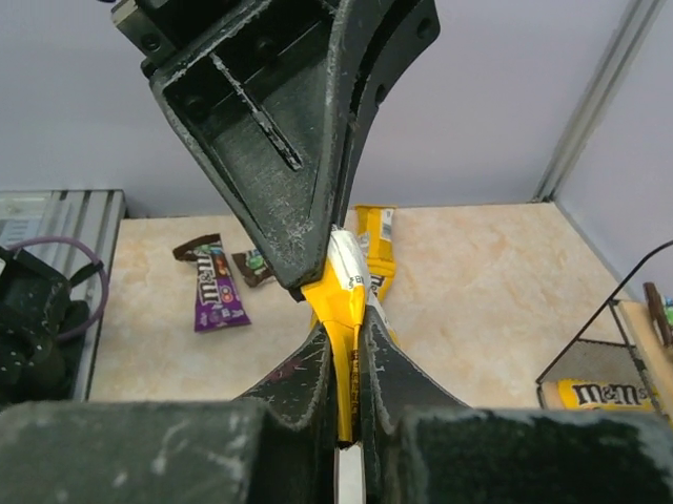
(1) I need the depth offset of the spot at x=530, y=72 relative to the spot at x=288, y=82, please. Round it.
Solution: approximately 52cm
(2) How far from the camera would you say the spot at x=104, y=414 is? Round it.
Solution: approximately 3cm
(3) distance from the spot at x=169, y=333 to the spot at x=288, y=82? Round it.
Solution: approximately 43cm
(4) I'm checking: the spot at x=78, y=398 further than 77cm from the camera? True or false?
Solution: false
(5) From the camera, how far is the spot at x=277, y=265? Round it.
Solution: approximately 13cm
(6) Distance of the spot at x=169, y=333 from the lens? Round it.
Solution: approximately 52cm
(7) If I'm looking through this camera, how far away is the spot at x=465, y=60? Round it.
Solution: approximately 63cm
